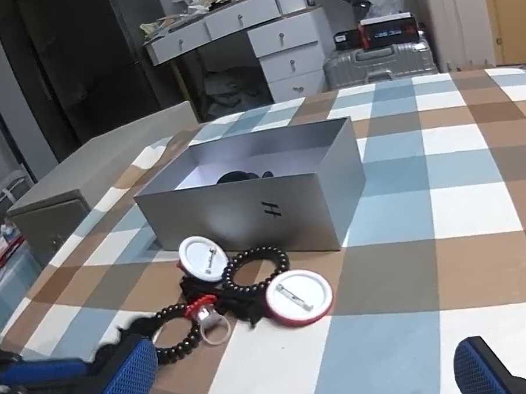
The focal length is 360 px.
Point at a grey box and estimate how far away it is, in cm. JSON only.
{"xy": [305, 207], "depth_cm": 23.9}
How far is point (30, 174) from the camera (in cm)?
251.6
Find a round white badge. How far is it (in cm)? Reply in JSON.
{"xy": [298, 298], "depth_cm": 21.8}
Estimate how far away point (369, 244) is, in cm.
25.2
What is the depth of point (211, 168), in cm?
36.9
